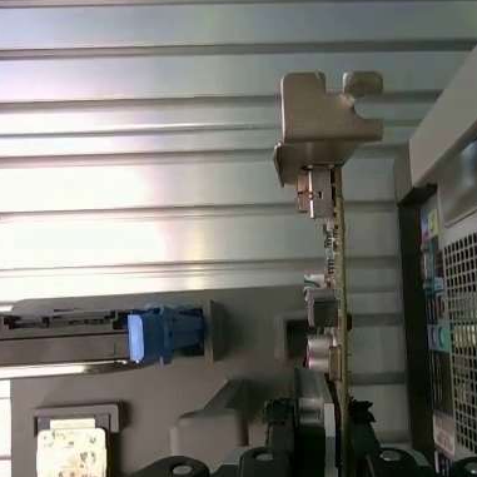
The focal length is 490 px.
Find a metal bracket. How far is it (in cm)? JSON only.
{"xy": [323, 128], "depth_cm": 12.7}
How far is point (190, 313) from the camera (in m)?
0.275
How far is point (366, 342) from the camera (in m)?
0.337
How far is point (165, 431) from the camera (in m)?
0.322
